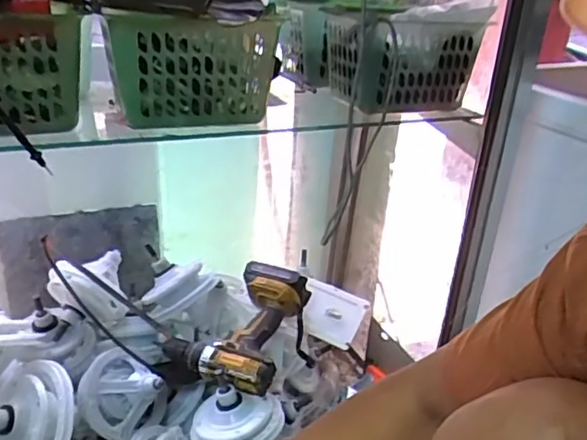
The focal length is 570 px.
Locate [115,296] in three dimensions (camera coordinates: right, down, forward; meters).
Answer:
(-0.304, 0.131, 0.972)

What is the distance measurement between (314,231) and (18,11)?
2.830 feet

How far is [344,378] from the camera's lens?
1.287 m

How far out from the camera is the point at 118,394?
2.920 ft

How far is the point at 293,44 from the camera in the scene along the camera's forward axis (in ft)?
3.114

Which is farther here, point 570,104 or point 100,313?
point 100,313

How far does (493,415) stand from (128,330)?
84.2 centimetres

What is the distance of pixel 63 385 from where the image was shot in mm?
856

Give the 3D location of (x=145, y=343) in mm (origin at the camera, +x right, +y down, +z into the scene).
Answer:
(-263, 219, 1013)

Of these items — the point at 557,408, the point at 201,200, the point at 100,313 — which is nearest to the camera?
the point at 557,408

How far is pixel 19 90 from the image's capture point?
0.573 m

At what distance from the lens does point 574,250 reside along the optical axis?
0.979ft

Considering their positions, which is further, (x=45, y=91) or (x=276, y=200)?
(x=276, y=200)

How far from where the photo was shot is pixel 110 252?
104.6 cm

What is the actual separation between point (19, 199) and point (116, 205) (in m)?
0.204

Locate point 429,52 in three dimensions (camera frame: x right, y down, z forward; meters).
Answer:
(0.179, -0.222, 0.757)

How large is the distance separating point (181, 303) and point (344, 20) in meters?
0.566

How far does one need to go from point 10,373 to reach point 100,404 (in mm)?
187

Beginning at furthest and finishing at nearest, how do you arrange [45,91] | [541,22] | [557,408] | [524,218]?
[524,218] > [541,22] > [45,91] > [557,408]

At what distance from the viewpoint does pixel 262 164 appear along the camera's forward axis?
1.128 metres

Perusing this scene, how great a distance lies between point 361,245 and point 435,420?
2.574 feet

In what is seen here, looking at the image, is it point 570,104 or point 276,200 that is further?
point 276,200

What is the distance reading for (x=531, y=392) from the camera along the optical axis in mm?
299
